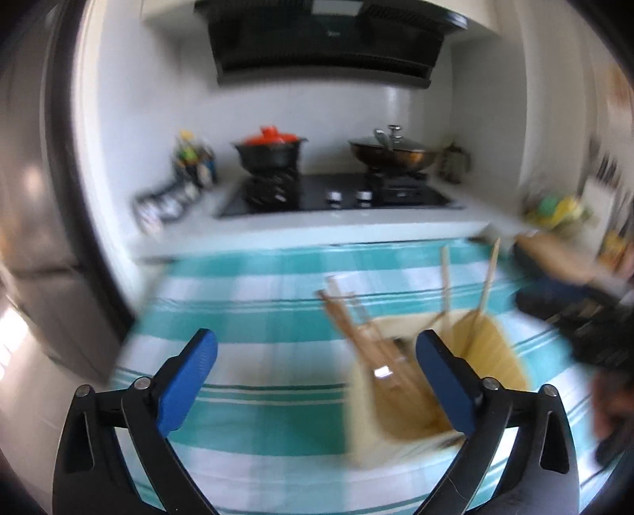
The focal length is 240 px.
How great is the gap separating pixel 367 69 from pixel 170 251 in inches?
37.12

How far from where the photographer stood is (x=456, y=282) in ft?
1.483

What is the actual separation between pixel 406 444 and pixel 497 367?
140mm

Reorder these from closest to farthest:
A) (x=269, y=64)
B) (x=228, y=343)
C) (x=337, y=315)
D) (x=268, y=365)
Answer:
(x=337, y=315)
(x=268, y=365)
(x=228, y=343)
(x=269, y=64)

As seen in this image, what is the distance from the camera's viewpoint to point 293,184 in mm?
759

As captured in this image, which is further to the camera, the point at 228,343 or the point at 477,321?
the point at 228,343

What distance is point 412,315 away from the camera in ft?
0.739

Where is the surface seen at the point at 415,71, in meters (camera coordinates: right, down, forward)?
(0.417, -0.793, 0.721)

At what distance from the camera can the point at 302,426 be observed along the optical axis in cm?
24.0

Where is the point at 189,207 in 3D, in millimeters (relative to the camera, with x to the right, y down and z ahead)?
(-413, -181, 717)

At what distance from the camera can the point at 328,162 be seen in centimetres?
101.7

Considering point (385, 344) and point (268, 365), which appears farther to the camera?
point (268, 365)

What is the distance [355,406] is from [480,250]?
56.8 centimetres

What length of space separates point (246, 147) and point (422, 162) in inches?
21.84

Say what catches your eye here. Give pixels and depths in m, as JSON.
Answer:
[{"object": "holder", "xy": [369, 428], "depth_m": 0.147}]

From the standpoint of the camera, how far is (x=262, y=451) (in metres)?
0.210

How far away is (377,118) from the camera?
3.022 feet

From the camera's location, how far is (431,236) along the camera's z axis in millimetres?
591
